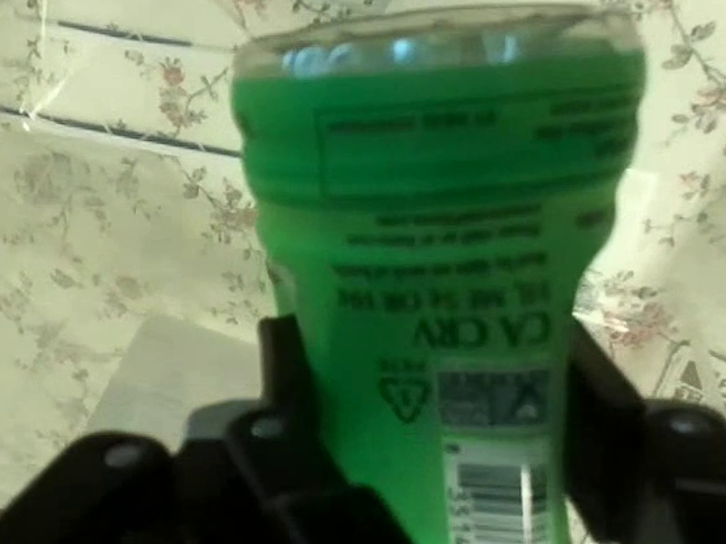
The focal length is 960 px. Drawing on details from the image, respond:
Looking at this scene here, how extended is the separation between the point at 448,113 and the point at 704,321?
0.559 metres

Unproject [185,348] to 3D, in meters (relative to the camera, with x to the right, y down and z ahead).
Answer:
(-0.136, 0.059, 0.723)

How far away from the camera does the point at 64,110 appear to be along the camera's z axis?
651mm

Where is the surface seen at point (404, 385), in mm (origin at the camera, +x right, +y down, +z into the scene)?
(6, 16, 141)

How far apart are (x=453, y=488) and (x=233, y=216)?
54.0 centimetres

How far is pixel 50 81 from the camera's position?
0.637 meters

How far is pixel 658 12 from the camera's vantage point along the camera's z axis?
529 mm

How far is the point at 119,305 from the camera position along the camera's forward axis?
75.4cm

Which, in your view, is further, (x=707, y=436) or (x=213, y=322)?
(x=213, y=322)

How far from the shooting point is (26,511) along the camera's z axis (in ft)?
0.339

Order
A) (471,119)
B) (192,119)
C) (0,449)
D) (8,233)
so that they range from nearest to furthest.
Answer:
(471,119)
(192,119)
(8,233)
(0,449)

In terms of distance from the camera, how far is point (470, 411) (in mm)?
142

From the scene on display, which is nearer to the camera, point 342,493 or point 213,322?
point 342,493

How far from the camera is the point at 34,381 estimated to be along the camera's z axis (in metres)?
0.836

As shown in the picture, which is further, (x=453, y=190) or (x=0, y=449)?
(x=0, y=449)

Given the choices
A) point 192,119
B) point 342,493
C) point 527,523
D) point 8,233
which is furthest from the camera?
point 8,233

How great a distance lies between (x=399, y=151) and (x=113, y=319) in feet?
2.218

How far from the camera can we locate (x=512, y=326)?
0.451 ft

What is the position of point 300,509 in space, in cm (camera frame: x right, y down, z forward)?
(-0.7, 2.5, 10.1)

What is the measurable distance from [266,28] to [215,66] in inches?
1.80

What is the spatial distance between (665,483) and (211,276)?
0.614 m

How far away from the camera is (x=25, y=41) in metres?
0.623

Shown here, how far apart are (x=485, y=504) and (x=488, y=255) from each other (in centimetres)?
4.0
